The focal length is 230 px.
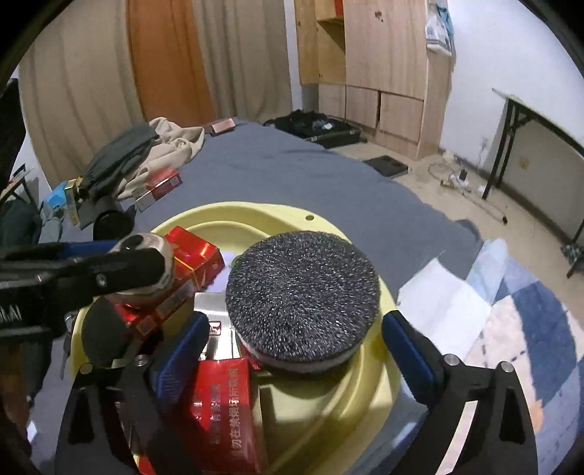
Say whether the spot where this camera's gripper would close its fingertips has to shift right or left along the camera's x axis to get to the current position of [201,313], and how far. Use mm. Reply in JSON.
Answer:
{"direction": "left", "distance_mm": 46}

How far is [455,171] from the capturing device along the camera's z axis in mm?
1198

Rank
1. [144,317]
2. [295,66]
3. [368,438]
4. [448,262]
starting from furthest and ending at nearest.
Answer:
[295,66] > [448,262] > [144,317] > [368,438]

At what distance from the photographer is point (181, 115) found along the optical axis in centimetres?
131.6

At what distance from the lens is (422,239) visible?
17.2 centimetres

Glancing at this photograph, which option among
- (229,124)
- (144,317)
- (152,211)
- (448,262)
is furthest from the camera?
(229,124)

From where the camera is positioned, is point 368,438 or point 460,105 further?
point 460,105

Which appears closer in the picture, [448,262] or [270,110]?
[448,262]

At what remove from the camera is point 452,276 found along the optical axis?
141 mm

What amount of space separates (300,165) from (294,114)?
1.826 meters

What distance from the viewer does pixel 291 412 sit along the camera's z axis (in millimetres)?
97

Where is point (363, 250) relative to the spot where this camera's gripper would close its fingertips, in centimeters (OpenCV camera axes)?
(5.3, -3.6, 4.1)

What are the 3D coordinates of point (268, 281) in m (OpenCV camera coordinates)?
(-0.011, 0.014, 0.095)

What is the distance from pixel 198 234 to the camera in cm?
18.9

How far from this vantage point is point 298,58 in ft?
4.666

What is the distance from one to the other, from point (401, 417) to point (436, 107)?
5.768ft

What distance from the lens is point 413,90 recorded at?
1.041m

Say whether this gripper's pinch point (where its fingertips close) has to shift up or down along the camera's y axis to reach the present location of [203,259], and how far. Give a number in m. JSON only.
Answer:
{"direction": "up", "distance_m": 0.030}

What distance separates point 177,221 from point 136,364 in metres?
0.151

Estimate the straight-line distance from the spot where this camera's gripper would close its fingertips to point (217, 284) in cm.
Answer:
6.1

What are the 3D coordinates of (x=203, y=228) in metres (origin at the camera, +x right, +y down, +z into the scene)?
(-0.079, -0.018, 0.188)

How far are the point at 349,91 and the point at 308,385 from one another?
6.279ft

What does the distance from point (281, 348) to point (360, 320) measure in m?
0.032

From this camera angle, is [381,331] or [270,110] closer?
[381,331]

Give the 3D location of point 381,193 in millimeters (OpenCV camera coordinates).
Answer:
(92, -58, 222)

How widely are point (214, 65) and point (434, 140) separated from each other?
5.721 ft

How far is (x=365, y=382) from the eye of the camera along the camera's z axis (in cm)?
8.8
